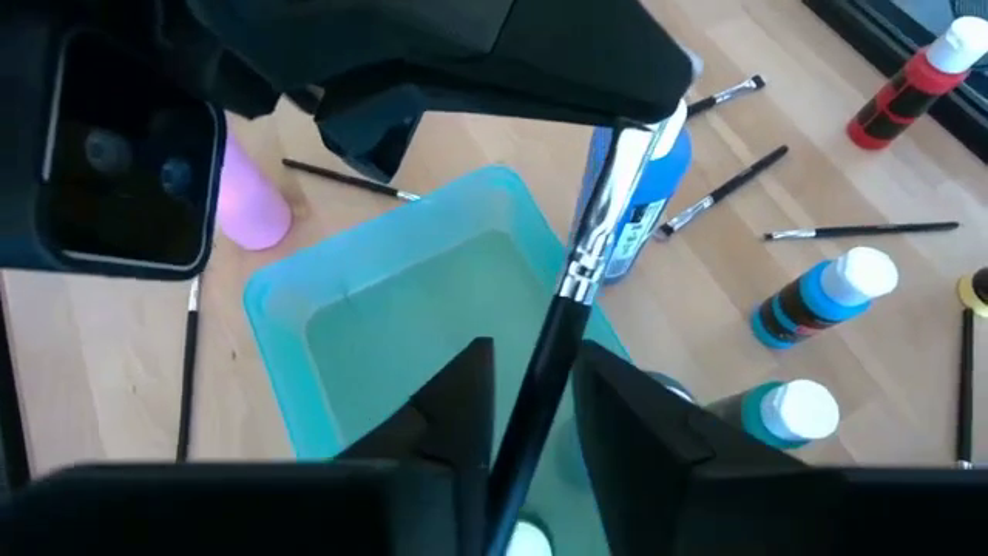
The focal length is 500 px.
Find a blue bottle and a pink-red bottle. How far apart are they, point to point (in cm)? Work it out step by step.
Blue bottle: at (667, 169), depth ~ 23.8 cm
Pink-red bottle: at (934, 70), depth ~ 32.8 cm
Gap across the image ~ 22.5 cm
Depth gap = 32.8 - 23.8 = 9.0 cm
Distance = sqrt(gap across the image**2 + depth gap**2) = sqrt(22.5**2 + 9.0**2) = 24.2 cm
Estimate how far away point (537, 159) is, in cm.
40.4
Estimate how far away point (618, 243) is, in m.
0.292
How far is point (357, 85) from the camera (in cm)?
10.8
